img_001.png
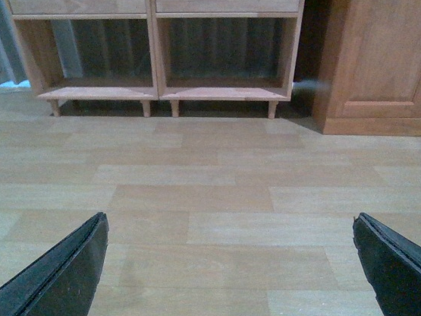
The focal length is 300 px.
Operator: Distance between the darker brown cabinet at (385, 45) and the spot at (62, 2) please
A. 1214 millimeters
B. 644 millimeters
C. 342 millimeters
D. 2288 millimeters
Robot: A.
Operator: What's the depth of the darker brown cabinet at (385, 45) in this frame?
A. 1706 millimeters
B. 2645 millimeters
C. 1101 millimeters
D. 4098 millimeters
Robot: C.
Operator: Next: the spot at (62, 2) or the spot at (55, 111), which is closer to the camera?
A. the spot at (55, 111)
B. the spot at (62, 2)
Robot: B.
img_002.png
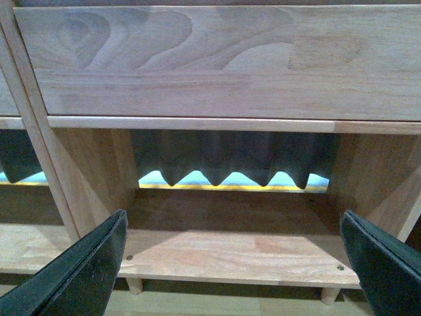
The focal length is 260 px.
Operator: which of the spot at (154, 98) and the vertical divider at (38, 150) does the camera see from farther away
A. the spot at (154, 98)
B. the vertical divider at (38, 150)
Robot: B.
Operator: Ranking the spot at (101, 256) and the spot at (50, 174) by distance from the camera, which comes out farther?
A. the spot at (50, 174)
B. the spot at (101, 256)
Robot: A.
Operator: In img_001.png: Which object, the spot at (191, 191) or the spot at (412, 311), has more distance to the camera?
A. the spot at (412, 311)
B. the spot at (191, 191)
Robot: B.
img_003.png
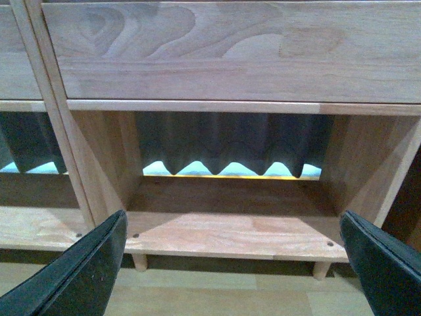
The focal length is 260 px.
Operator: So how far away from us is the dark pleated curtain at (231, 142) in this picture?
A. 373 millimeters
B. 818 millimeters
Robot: B.
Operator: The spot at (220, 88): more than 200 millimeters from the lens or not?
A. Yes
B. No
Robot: A.
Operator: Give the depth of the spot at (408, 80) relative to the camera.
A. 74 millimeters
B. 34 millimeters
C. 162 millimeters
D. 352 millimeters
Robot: D.
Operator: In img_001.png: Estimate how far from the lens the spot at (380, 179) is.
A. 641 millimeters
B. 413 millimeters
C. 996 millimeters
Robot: C.
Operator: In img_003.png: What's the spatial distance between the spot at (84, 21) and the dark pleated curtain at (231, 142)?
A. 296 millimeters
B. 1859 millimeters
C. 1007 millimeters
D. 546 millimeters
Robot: D.
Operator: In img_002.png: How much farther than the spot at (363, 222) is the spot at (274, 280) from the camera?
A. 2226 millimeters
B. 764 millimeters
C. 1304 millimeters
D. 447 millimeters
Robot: D.
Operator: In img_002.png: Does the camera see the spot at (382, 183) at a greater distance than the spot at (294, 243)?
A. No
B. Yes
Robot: A.
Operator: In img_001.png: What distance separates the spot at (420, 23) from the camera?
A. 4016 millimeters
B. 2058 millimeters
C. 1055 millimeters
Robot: C.
